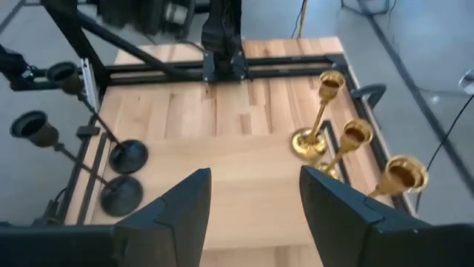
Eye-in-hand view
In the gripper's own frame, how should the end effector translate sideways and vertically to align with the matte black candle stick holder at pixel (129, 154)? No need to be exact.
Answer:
Go 8 inches left and 5 inches down.
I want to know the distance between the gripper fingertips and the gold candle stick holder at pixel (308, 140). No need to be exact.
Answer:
13 inches, roughly.
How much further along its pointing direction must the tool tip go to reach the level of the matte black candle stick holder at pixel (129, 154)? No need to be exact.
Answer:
Approx. 11 inches.
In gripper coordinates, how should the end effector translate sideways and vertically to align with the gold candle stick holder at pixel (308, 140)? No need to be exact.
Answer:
It's 5 inches right and 4 inches down in the gripper's frame.
